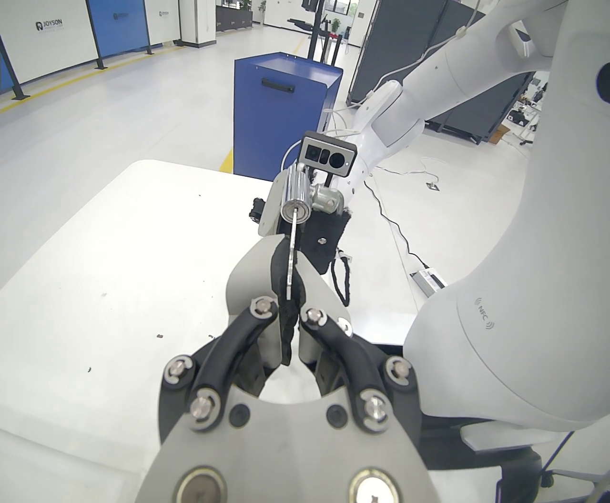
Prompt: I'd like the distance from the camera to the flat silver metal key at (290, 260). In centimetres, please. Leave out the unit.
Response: 12.6

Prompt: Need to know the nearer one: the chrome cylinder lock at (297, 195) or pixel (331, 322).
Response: pixel (331, 322)

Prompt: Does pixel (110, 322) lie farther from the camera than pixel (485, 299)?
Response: Yes

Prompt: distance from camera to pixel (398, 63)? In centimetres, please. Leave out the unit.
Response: 300.3

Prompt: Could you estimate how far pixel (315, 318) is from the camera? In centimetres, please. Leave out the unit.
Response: 8.8

